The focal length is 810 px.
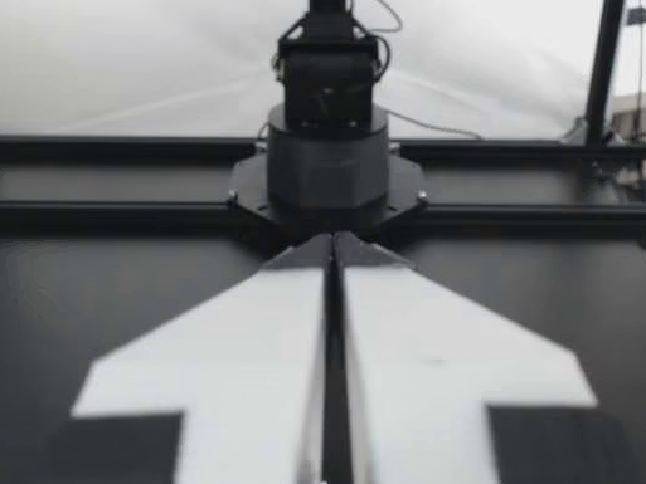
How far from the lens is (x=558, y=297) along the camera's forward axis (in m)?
0.680

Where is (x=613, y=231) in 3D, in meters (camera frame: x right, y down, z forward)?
(0.283, -0.010, 0.774)

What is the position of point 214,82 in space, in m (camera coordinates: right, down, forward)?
(-0.145, -0.215, 1.078)

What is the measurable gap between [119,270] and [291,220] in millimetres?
163

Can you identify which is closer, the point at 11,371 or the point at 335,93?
the point at 11,371

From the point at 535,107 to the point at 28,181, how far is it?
1.985ft

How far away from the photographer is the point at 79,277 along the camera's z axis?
714 millimetres

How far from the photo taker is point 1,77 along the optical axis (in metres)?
1.001

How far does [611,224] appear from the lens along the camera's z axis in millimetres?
785

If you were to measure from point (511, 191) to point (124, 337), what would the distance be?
0.433 m

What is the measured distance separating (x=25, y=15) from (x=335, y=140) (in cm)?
48.0

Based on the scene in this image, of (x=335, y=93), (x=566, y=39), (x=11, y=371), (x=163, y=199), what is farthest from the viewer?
(x=566, y=39)

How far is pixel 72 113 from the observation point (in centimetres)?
104.4

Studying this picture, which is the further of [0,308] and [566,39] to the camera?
[566,39]

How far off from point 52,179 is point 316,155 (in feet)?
1.071

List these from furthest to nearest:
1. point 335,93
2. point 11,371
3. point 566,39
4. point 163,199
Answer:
point 566,39 > point 163,199 > point 335,93 > point 11,371

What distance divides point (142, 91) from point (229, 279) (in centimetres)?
44.6

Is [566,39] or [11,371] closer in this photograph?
[11,371]

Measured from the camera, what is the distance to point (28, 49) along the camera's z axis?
3.266 ft

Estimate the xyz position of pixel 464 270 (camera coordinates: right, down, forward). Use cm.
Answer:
(12.6, 2.6, 71.6)

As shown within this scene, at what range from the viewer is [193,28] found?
1038mm

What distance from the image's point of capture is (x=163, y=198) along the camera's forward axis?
0.846m

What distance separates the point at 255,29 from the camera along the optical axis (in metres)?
1.060
